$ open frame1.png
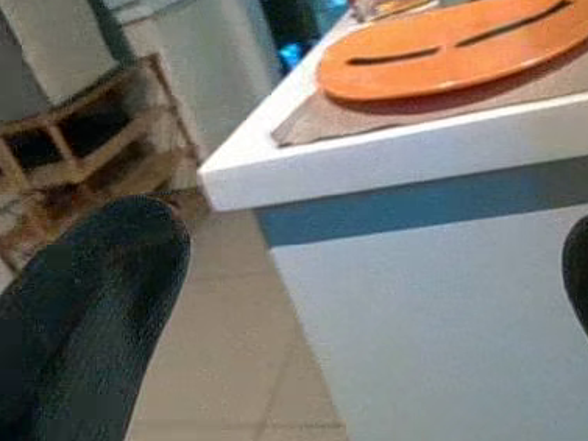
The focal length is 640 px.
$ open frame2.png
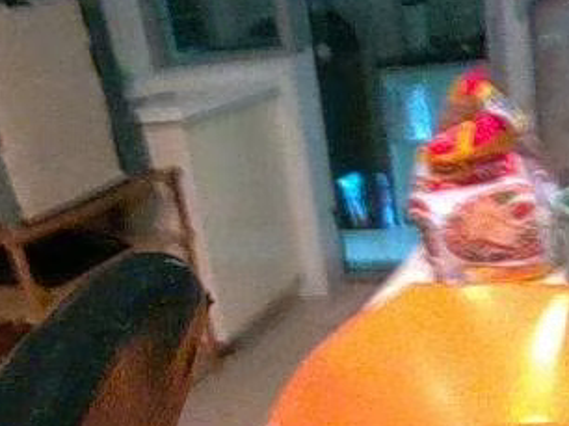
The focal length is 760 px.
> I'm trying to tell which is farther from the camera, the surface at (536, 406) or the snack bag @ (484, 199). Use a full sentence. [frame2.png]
Between the surface at (536, 406) and the snack bag @ (484, 199), the one lying at greater depth is the snack bag @ (484, 199).
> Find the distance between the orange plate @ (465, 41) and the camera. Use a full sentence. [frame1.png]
In camera coordinates, the orange plate @ (465, 41) has a depth of 45.2 cm.
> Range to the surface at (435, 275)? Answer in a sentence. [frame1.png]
The camera's distance to the surface at (435, 275) comes out to 42.7 cm.
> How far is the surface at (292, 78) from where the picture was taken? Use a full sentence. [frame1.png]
The distance from the camera to the surface at (292, 78) is 56.4 cm.
